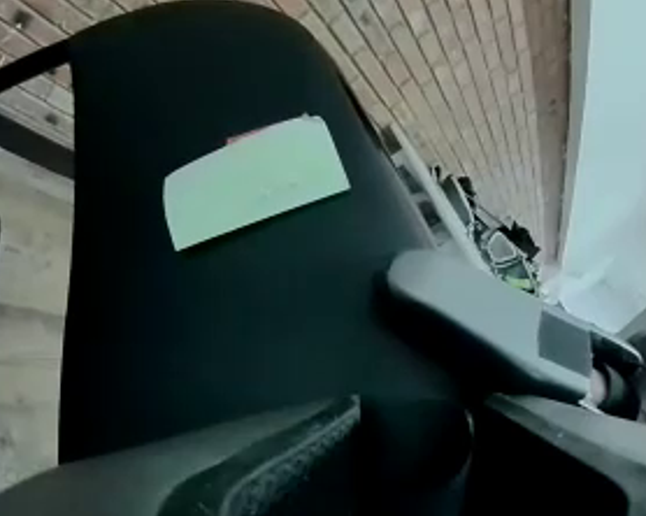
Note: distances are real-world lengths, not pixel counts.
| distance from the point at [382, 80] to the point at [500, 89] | 46.8cm. |
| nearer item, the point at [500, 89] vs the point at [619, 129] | The point at [500, 89]. |
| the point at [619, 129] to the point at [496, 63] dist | 84.8cm. |
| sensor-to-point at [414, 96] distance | 95.3cm. |
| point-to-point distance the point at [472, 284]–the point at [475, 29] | 99.2cm. |
